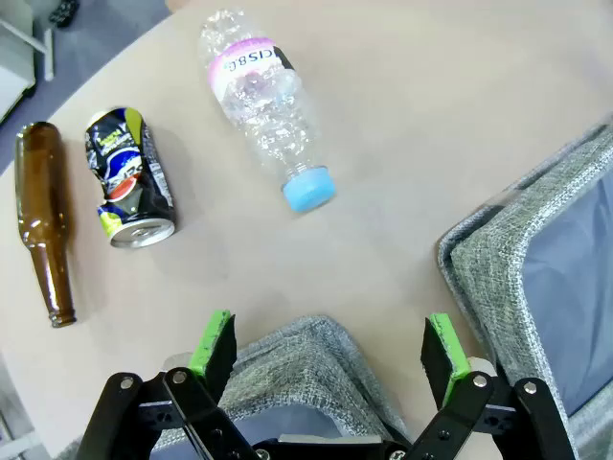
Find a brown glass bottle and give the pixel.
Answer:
(45, 215)

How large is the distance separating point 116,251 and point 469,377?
278mm

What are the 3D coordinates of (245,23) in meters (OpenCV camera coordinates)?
(-0.046, -0.159, 0.225)

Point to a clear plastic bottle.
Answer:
(262, 105)

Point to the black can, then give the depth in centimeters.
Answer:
(128, 180), 22.9 centimeters

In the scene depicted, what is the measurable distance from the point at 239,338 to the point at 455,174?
0.20 metres

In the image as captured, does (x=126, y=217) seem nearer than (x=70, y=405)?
Yes

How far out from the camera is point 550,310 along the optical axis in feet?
0.66

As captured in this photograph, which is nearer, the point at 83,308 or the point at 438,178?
the point at 438,178

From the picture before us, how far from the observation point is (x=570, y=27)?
22.0cm

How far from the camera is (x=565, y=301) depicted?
201 mm

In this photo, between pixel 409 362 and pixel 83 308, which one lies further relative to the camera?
pixel 83 308

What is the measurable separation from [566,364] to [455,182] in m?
0.17

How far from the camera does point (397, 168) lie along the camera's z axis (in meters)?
0.24

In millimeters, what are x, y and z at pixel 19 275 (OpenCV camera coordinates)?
(-320, 45, 292)

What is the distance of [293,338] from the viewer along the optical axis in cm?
22.6

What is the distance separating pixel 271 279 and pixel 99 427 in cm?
17.9

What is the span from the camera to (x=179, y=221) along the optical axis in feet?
0.85

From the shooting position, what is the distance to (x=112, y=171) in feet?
0.76

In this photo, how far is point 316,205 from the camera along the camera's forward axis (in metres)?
0.23
